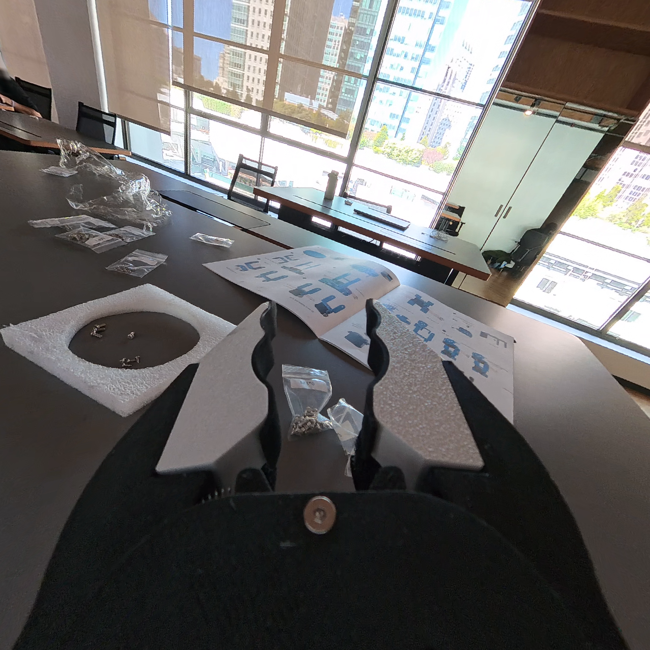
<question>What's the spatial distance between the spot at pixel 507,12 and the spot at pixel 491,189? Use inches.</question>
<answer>58.6 inches</answer>
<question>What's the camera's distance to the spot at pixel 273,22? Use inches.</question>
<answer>117.1 inches</answer>
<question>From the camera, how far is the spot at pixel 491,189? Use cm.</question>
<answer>236.9 centimetres</answer>
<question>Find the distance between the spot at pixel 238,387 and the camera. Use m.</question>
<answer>0.082 metres</answer>
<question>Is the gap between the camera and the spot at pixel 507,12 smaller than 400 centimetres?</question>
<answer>Yes</answer>
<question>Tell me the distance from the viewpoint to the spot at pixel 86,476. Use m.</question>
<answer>0.145 metres</answer>
